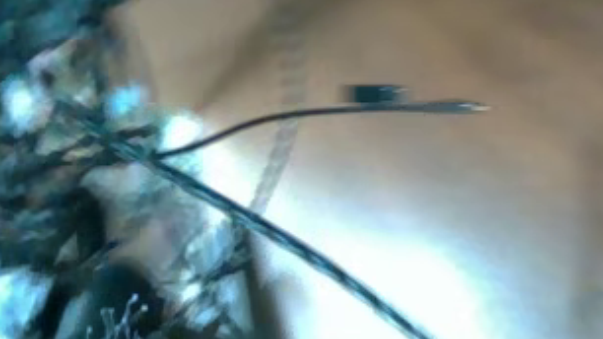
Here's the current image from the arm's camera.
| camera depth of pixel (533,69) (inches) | 16.1 |
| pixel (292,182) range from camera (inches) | 24.4 |
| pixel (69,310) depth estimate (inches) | 16.6 |
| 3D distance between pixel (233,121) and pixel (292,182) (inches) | 9.1 |
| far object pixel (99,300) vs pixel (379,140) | pixel (379,140) |
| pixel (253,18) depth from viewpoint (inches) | 36.5 |
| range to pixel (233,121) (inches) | 32.5 |
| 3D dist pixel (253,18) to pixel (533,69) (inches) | 23.0 |
